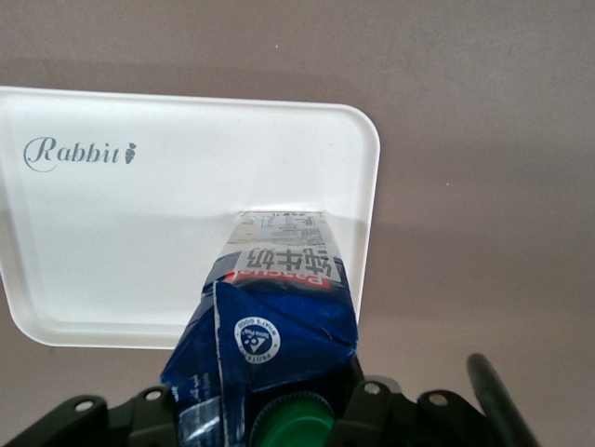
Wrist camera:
Need to know the nearer one: the milk or the spot at (509, 283).
Answer: Looks like the milk.
Find the tray and give the pixel.
Answer: (120, 251)
